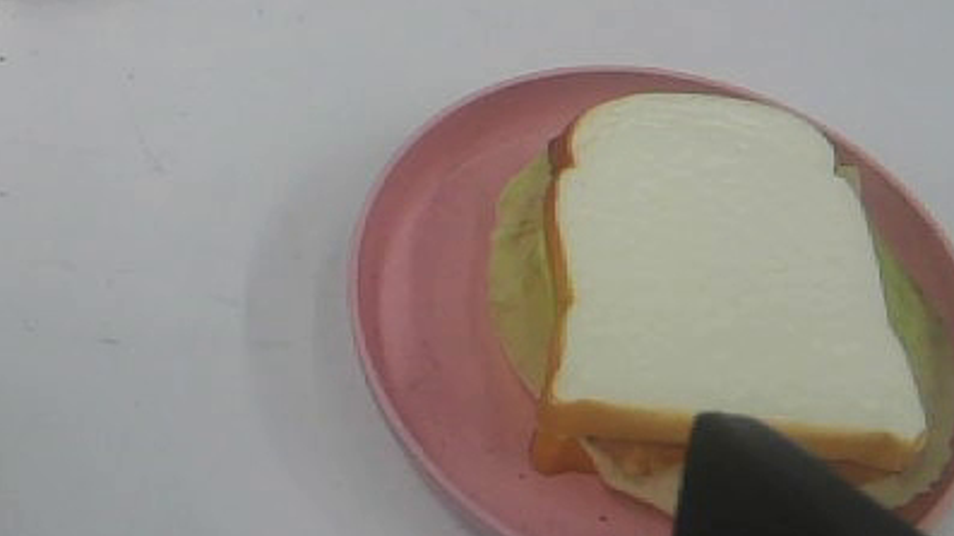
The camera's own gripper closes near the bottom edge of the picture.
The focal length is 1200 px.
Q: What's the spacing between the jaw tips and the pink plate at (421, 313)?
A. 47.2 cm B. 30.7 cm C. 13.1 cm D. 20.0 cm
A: B
